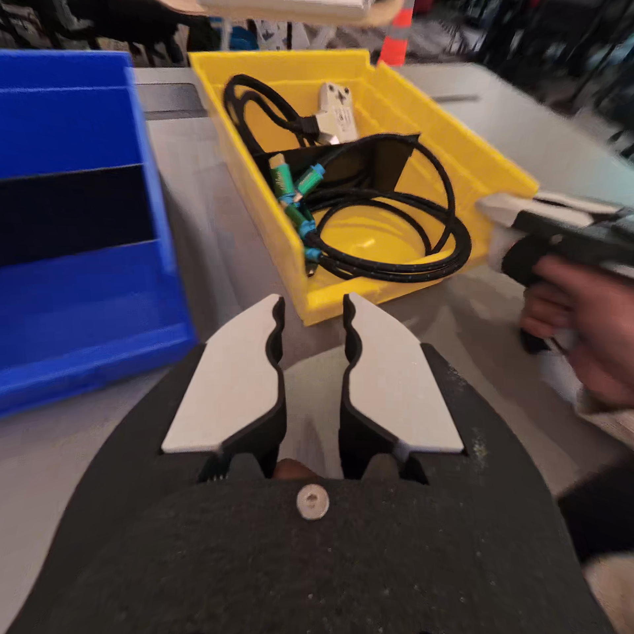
distance camera the black divider at pixel (373, 161)
1. 18.5 in
2. 11.7 in

2. 11.7 in

distance camera the orange cone at pixel (394, 37)
1. 58.7 in
2. 215.1 in
3. 411.7 in
4. 112.3 in

1. 58.7 in

distance camera the yellow bin at pixel (456, 151)
1. 10.3 in
2. 4.7 in

1. 10.3 in

distance camera the silver switch at pixel (337, 113)
1. 12.7 in
2. 6.7 in

1. 12.7 in

